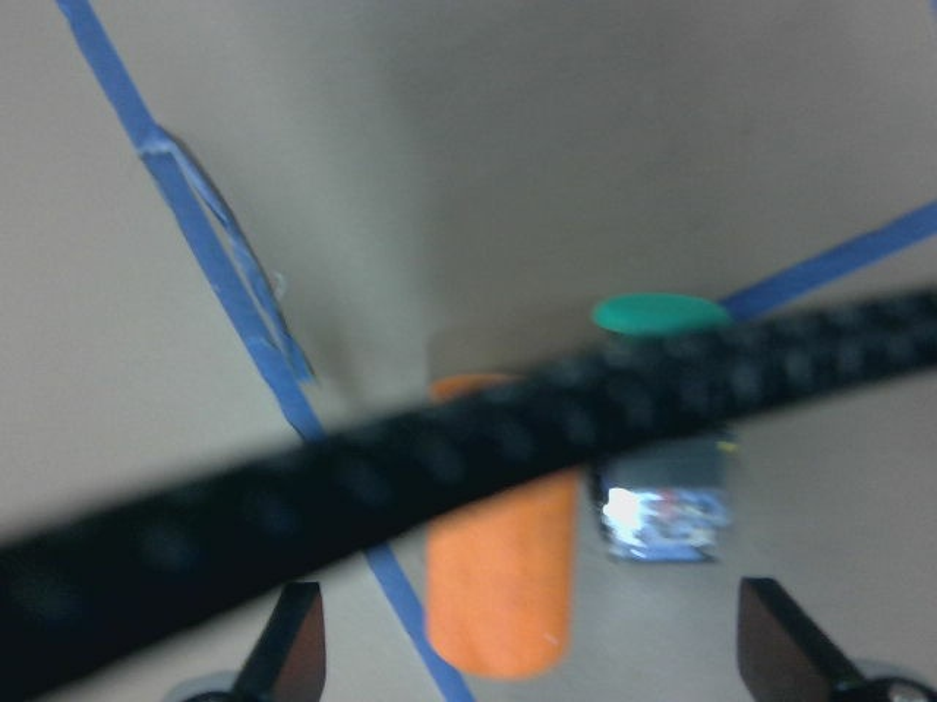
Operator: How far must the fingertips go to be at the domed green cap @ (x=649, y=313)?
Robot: 9.0 centimeters.
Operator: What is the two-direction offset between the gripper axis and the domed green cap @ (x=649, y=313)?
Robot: 3.9 centimeters to the right, then 6.4 centimeters up.
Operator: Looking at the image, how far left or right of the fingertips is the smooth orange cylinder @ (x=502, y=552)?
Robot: 0.4 centimeters to the left.
